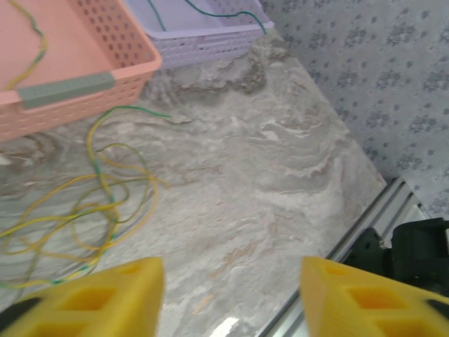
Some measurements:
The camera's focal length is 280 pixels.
Left or right: in which direction does the salmon-pink basket at (97, 64) need to move to be horizontally centred, with the camera kept still?

right

Which sideways direction, as seen in the image, moves the gripper toward the lilac basket at (197, 38)?

left

